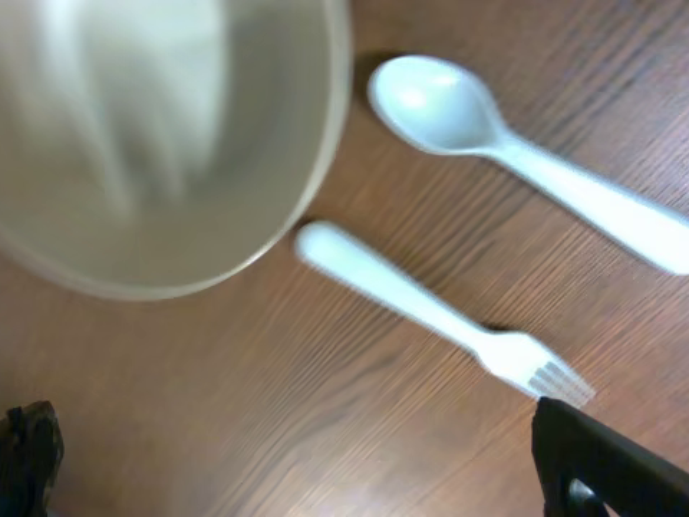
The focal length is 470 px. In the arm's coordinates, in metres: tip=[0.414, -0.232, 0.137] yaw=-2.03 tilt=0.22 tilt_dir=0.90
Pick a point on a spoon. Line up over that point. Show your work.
Spoon: pixel (434, 102)
Spot straight below the gripper: (350, 219)
Offset right in the picture: about 0.033 m
Offset up in the picture: about 0.055 m
Picture right, in the arm's axes = (cos(yaw), sin(yaw)) = (cos(-2.03), sin(-2.03)) = (-0.443, -0.896)
Picture up, in the arm's axes = (-sin(yaw), cos(yaw)) = (0.896, -0.443)
Move = offset right * picture right + offset up * picture up = 0.033 * (-0.443, -0.896) + 0.055 * (0.896, -0.443) = (0.035, -0.054) m
Goal = tip + move = (0.414, -0.232) + (0.035, -0.054) = (0.449, -0.286) m
Distance to move = sqrt(0.035^2 + (-0.054)^2) = 0.064 m
Lined up to begin with (within 0.02 m)? 0.064 >= 0.02, so no
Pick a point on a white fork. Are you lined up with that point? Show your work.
White fork: pixel (513, 356)
Spot straight below the gripper: (350, 219)
Offset right in the picture: about 0.085 m
Offset up in the picture: about -0.064 m
Picture right, in the arm's axes = (cos(yaw), sin(yaw)) = (cos(-2.03), sin(-2.03)) = (-0.443, -0.896)
Picture up, in the arm's axes = (-sin(yaw), cos(yaw)) = (0.896, -0.443)
Move = offset right * picture right + offset up * picture up = 0.085 * (-0.443, -0.896) + (-0.064) * (0.896, -0.443) = (-0.095, -0.048) m
Goal = tip + move = (0.414, -0.232) + (-0.095, -0.048) = (0.319, -0.280) m
Distance to move = sqrt((-0.095)^2 + (-0.048)^2) = 0.106 m
Lined up (within 0.02 m)? 0.106 >= 0.02, so no
